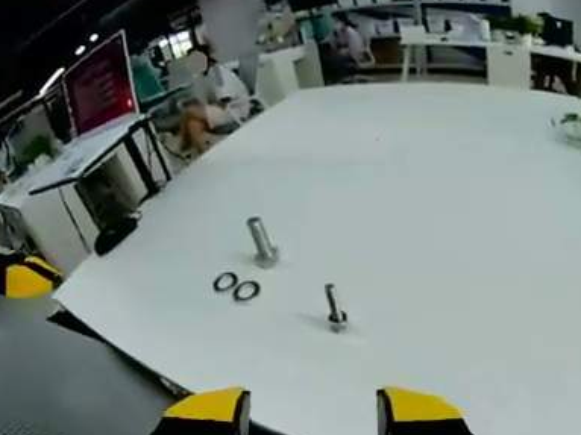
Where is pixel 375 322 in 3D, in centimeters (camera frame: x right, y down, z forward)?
(8.6, 10.4, 30.3)

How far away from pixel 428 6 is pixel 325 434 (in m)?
5.57

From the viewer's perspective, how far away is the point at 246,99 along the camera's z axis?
2.50 metres

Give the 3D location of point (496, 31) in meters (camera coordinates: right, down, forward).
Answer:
(2.053, -1.977, 2.365)

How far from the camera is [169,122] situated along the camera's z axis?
9.919 ft

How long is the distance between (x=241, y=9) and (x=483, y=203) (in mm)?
5949

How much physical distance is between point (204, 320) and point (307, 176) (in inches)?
13.51

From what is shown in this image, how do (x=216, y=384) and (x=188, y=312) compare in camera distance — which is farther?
(x=188, y=312)

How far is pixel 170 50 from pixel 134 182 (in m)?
4.11

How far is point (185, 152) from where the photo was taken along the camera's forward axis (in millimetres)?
2647

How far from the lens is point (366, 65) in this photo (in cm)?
420.5

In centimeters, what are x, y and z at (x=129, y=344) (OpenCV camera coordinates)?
(-21.3, 16.2, 35.9)

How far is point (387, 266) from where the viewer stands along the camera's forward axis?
1.193 feet

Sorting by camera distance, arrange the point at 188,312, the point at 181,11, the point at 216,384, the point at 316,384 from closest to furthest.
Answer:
1. the point at 316,384
2. the point at 216,384
3. the point at 188,312
4. the point at 181,11

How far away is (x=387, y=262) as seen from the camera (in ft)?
1.21

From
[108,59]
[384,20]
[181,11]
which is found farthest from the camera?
[181,11]

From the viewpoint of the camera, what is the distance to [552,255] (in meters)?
0.30

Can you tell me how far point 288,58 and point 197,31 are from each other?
8.887 ft

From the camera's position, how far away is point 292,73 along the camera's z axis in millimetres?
3694

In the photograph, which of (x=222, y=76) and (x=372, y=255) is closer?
(x=372, y=255)

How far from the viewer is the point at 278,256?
42.6cm

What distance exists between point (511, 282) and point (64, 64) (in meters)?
6.19

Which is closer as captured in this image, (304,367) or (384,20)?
(304,367)
